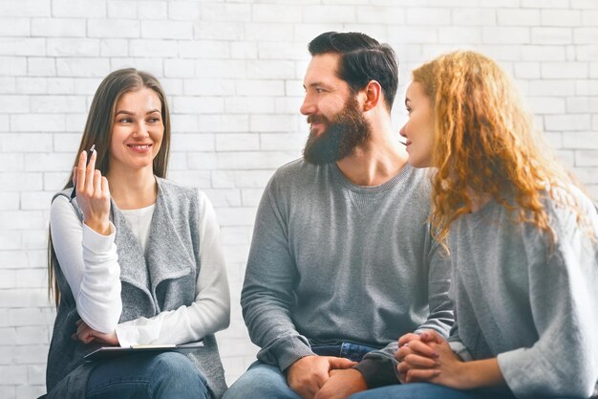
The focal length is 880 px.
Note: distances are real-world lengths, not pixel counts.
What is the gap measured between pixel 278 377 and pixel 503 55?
1998mm

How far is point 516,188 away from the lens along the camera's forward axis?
6.12 ft

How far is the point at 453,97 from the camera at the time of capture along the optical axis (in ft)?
6.48

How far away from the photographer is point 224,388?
2.56 meters

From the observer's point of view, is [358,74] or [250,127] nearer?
[358,74]

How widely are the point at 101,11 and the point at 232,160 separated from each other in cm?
77

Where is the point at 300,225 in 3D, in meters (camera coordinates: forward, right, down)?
(2.57, 0.00, 0.07)

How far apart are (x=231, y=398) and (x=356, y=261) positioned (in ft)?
1.78

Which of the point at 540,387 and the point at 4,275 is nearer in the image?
the point at 540,387

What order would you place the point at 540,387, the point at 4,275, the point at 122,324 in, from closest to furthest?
the point at 540,387 < the point at 122,324 < the point at 4,275

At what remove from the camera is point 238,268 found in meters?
3.60

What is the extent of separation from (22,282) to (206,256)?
3.66ft

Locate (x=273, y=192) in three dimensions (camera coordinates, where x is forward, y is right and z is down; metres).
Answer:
(2.64, -0.08, -0.02)

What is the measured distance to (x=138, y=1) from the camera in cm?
349

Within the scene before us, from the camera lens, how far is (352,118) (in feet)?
8.66

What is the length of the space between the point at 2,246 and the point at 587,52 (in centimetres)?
254

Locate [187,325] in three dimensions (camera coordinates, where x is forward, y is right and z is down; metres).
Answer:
(2.51, -0.32, 0.36)

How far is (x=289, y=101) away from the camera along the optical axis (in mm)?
3594

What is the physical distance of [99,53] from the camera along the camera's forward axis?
11.3 feet

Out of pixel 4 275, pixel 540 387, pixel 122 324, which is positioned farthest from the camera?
pixel 4 275

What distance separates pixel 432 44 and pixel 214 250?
154 cm

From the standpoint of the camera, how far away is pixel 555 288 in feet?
5.75

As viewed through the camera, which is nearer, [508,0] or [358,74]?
[358,74]
